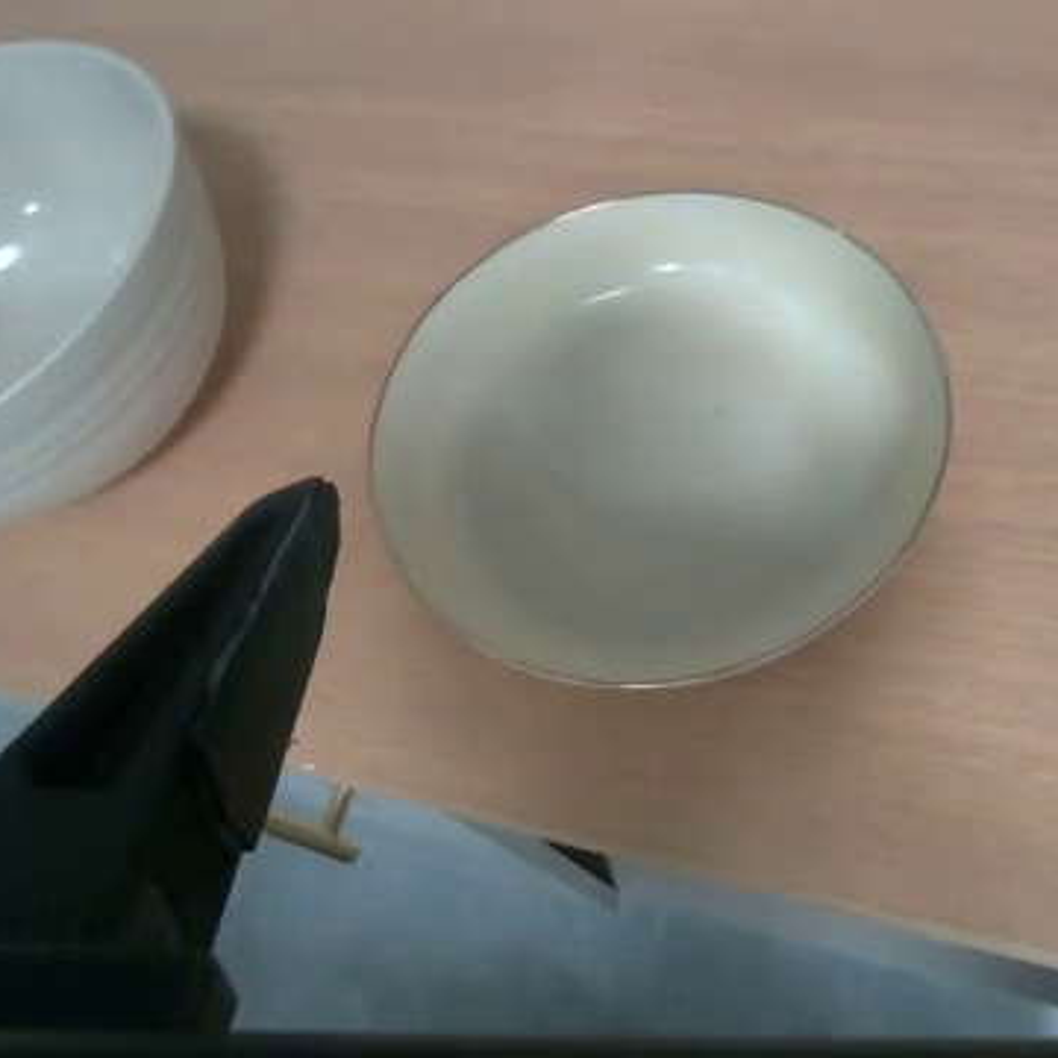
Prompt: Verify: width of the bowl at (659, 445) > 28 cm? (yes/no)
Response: No

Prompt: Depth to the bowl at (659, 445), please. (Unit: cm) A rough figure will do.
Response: 29

